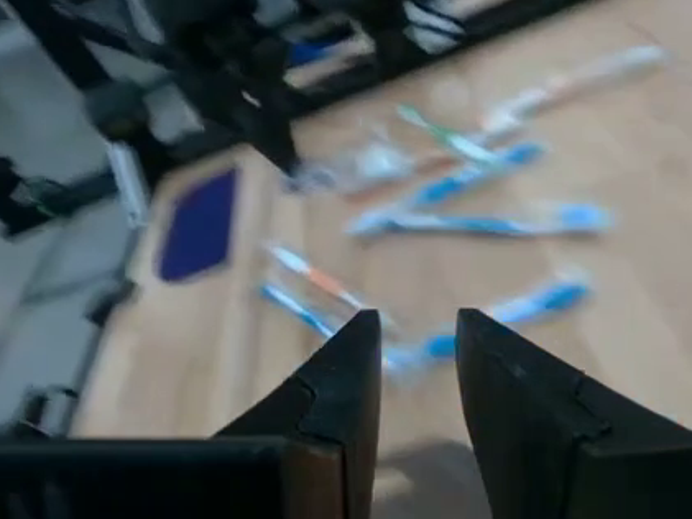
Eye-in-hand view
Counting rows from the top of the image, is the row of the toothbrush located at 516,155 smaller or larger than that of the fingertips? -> smaller
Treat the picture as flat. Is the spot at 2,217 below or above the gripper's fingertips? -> above
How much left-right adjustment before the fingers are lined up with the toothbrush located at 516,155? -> 12.6 centimetres to the right
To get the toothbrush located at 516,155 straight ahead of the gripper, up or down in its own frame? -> down
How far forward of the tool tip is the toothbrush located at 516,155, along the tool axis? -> roughly 37.6 centimetres
